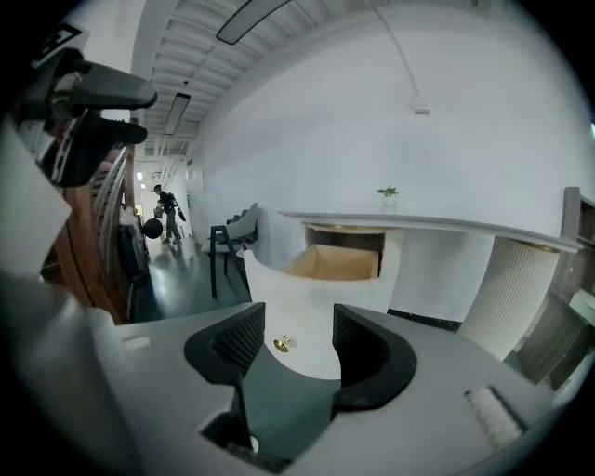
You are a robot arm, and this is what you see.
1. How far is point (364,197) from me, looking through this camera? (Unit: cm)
That's 76.9 cm.
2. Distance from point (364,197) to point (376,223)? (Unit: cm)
That's roughly 59.8 cm.
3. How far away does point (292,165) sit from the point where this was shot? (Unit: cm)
That's 101.1 cm.
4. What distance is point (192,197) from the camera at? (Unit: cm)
Estimated at 252.8 cm.
